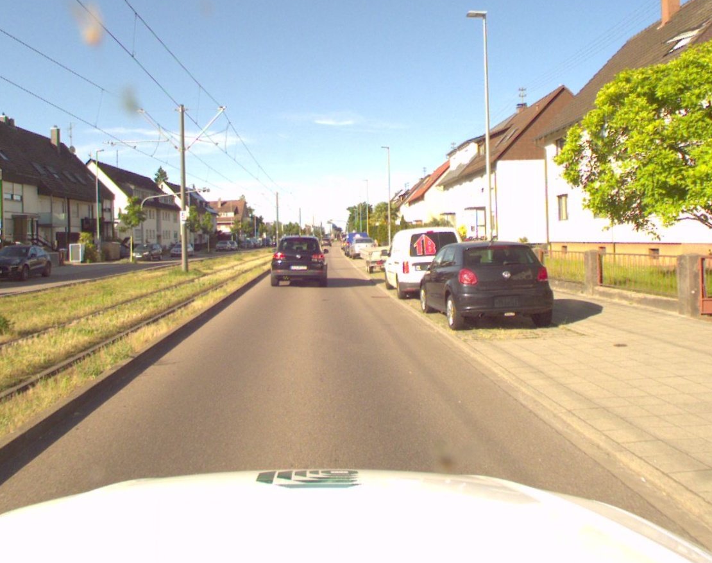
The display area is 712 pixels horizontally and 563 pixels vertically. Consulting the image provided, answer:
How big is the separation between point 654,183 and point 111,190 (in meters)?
69.9

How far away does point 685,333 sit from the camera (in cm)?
910

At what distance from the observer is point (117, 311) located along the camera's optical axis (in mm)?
12876

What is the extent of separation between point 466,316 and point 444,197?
163 ft

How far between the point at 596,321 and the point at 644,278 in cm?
456

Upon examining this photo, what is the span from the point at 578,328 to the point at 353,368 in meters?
4.42

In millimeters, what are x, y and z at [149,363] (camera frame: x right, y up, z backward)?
(-2682, -1018, -7825)

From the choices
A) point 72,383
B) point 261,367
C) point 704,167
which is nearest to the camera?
point 72,383

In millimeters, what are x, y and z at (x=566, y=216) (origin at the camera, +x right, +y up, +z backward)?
(10136, 3249, -31643)

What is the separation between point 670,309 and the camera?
36.6 ft

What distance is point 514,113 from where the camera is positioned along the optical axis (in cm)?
5022

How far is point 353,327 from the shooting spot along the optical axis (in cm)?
1118

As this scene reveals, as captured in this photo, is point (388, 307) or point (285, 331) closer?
point (285, 331)

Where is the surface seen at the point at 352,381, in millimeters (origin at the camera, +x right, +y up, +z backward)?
(-81, -1063, -6935)

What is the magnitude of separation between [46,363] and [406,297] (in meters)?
10.2

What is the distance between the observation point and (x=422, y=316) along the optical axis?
41.8ft

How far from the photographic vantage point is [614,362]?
757 cm

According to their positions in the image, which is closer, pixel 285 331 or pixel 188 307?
pixel 285 331

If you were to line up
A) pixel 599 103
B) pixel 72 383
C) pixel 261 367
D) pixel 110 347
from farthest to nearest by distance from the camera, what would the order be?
1. pixel 599 103
2. pixel 110 347
3. pixel 261 367
4. pixel 72 383

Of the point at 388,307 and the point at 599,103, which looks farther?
the point at 388,307

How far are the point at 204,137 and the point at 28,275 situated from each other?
1019 cm

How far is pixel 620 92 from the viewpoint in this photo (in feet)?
40.6

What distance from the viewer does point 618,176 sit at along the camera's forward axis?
544 inches
